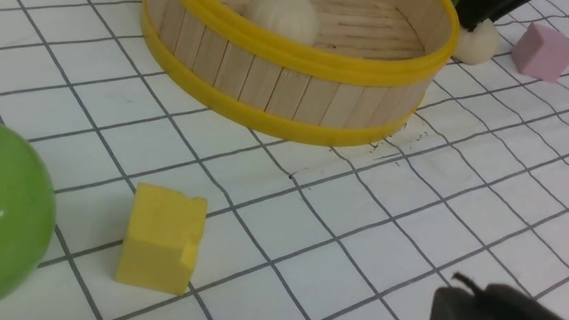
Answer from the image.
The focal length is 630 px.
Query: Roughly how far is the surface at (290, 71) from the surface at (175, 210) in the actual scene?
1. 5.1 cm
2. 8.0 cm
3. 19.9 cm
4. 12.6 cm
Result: 4. 12.6 cm
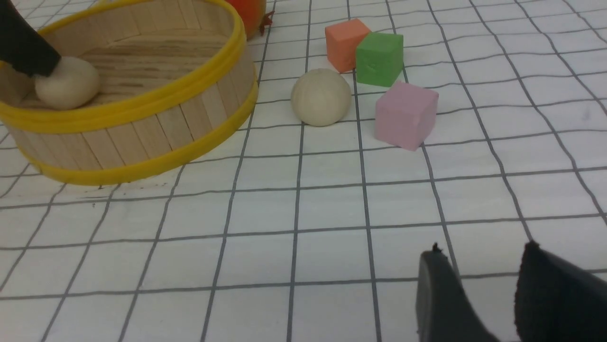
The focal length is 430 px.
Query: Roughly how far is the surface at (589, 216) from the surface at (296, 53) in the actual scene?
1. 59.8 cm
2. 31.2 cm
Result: 2. 31.2 cm
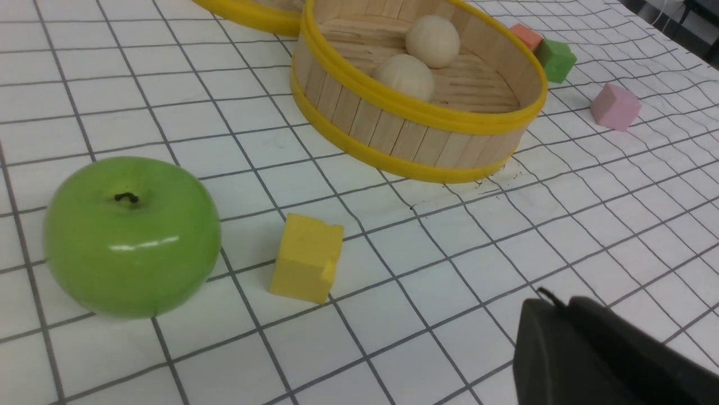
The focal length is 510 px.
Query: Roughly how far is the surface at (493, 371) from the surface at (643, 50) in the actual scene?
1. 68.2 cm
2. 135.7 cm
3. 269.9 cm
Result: 1. 68.2 cm
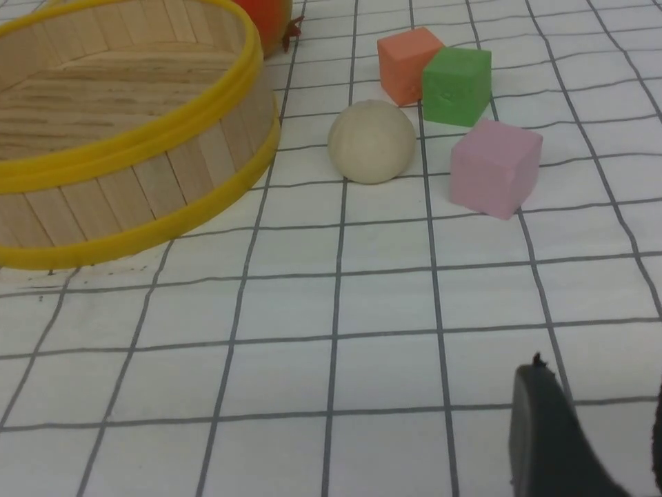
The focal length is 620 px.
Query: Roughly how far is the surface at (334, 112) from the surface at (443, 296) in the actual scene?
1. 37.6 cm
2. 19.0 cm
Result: 2. 19.0 cm
